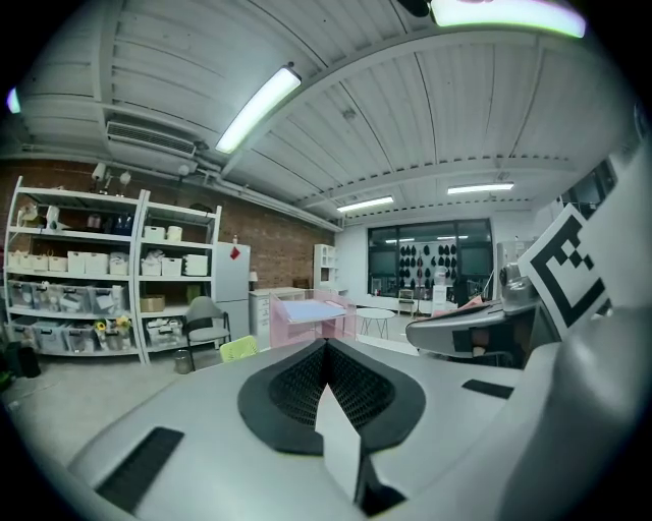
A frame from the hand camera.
distance from camera to the surface at (441, 216): 3.35 metres
3D dist the surface at (437, 303) to the surface at (448, 280): 0.85 metres
the surface at (360, 197)-the surface at (365, 249) closer to camera: The surface at (360, 197)
the surface at (216, 183) vs the surface at (448, 280) closest: The surface at (216, 183)
the surface at (442, 292) depth from viewpoint: 2.98 metres
distance from camera to the surface at (437, 303): 3.02 metres
distance the surface at (360, 197) to the surface at (365, 249): 1.67 metres
